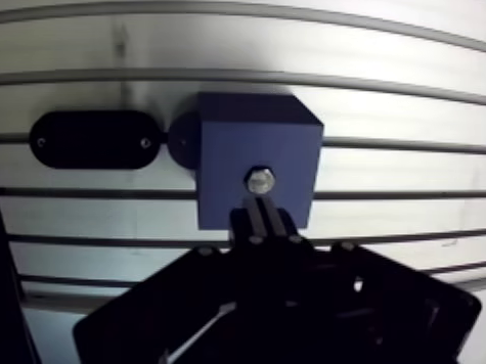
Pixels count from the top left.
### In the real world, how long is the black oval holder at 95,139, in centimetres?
10.8 centimetres.

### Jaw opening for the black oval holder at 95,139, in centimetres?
4.5 centimetres.

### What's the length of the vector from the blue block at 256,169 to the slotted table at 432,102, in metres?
0.188 metres.

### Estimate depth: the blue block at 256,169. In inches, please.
9.3 inches.

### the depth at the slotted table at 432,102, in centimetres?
28.8 centimetres.

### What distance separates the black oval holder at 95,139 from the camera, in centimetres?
29.0 centimetres.

